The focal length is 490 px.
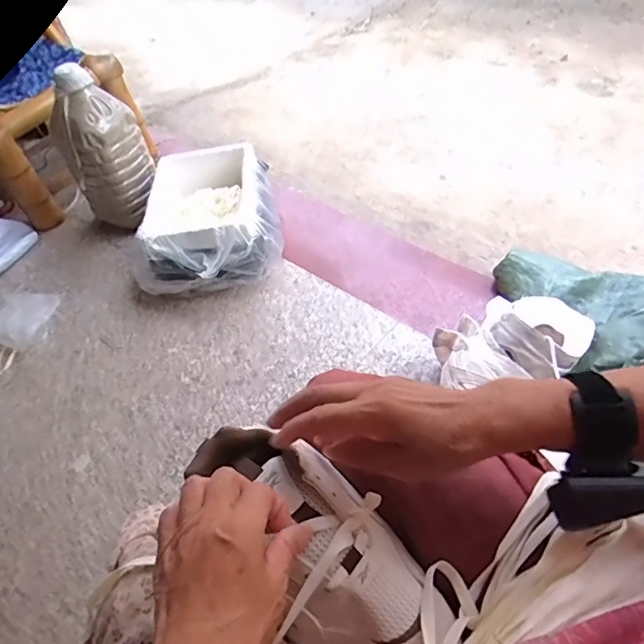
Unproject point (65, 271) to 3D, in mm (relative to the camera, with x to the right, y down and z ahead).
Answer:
(-687, -136, 1316)

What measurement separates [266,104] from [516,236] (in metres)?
1.226

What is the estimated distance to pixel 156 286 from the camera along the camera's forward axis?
1.148m

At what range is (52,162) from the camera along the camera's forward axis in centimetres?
168.3

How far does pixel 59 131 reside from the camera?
1223 mm

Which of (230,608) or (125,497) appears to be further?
(125,497)

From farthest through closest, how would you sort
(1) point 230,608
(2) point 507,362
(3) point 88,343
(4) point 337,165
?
(4) point 337,165, (3) point 88,343, (2) point 507,362, (1) point 230,608

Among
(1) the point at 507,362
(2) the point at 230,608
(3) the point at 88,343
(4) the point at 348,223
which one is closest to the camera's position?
(2) the point at 230,608

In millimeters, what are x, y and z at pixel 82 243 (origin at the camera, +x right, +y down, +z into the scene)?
(-675, -220, 1383)

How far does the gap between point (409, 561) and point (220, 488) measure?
0.508 feet

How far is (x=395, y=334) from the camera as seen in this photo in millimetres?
1026

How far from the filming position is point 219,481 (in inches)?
12.85

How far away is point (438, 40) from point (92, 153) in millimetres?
2058

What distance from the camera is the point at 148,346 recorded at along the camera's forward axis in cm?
108.7

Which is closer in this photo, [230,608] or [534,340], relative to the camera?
[230,608]

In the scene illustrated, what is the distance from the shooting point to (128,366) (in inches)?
41.65

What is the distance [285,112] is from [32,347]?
1.280m

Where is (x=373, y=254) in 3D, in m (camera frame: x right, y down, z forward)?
(0.128, -0.168, 1.220)

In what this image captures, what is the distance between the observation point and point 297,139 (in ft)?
5.357

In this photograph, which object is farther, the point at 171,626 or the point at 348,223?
the point at 348,223

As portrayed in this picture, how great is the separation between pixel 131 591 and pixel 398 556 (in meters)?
0.192

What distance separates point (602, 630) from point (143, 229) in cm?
107.1

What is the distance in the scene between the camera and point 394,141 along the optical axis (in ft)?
5.402
